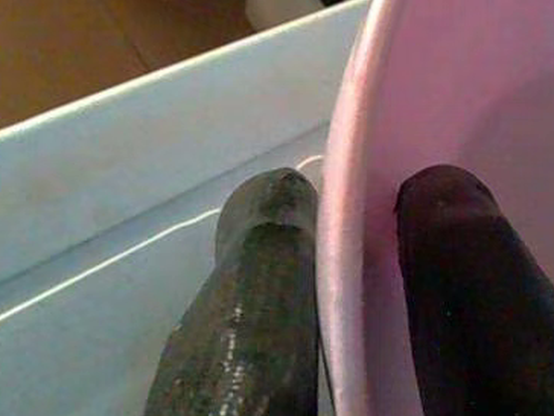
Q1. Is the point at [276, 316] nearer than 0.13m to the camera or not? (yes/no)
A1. yes

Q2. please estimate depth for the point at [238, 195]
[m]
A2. About 0.079m from the camera.

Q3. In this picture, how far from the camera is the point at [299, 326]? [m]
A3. 0.064m.

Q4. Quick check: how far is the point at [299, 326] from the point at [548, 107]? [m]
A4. Straight line: 0.085m.

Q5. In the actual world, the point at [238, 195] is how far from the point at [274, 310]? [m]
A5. Estimated: 0.020m.

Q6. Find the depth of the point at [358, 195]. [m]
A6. Depth: 0.073m.

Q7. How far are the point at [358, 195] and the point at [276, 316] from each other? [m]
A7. Around 0.018m.

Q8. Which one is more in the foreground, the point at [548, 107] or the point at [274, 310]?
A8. The point at [274, 310], it seems.

